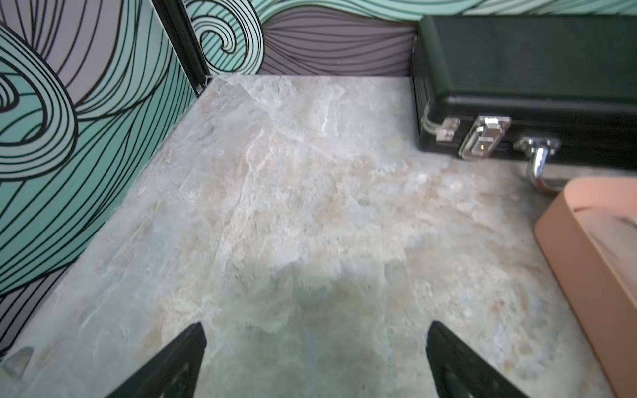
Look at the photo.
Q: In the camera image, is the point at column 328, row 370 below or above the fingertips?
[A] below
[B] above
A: A
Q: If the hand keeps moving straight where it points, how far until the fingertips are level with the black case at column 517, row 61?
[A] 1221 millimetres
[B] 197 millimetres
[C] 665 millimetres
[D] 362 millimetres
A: B
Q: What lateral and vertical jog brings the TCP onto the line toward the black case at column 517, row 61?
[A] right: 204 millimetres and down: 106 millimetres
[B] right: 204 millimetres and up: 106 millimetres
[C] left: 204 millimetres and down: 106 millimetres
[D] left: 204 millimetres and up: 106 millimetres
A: B
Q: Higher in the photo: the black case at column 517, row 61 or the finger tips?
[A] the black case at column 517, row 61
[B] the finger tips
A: A
